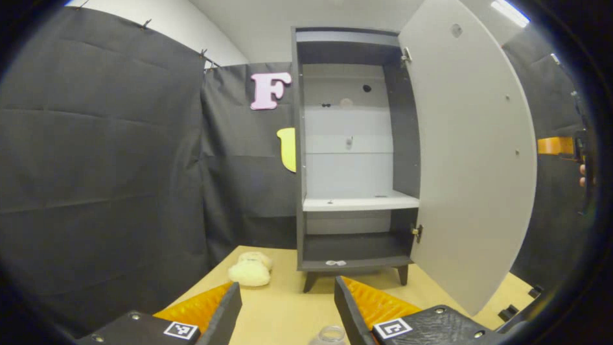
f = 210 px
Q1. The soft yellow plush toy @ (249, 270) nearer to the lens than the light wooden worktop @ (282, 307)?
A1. no

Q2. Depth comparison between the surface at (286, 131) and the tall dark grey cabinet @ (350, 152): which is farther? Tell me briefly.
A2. It's the surface at (286, 131).

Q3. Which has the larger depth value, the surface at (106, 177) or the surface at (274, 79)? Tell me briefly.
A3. The farther one is the surface at (274, 79).

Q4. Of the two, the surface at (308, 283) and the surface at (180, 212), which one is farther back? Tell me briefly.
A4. The surface at (180, 212) is further.

